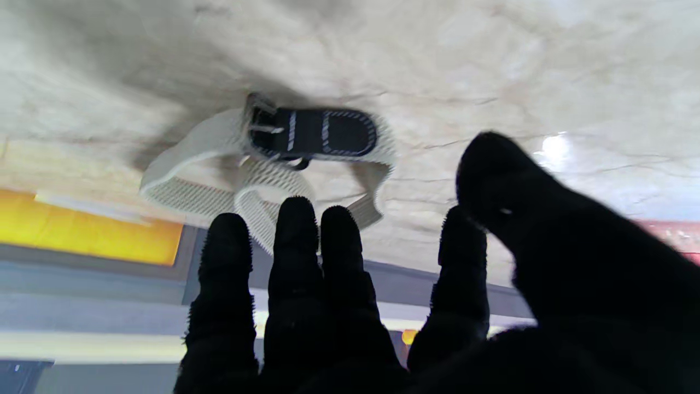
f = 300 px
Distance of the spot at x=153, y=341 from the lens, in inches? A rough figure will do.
The depth is 15 in.
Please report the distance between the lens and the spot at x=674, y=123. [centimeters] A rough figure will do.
Close to 18 cm.
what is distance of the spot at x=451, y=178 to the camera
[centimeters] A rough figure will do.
Depth: 26 cm.
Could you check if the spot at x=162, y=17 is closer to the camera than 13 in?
Yes
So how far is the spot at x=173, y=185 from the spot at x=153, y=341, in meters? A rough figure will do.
Roughly 0.22 m in a straight line.
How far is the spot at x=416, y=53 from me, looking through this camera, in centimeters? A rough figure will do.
15 cm, roughly.
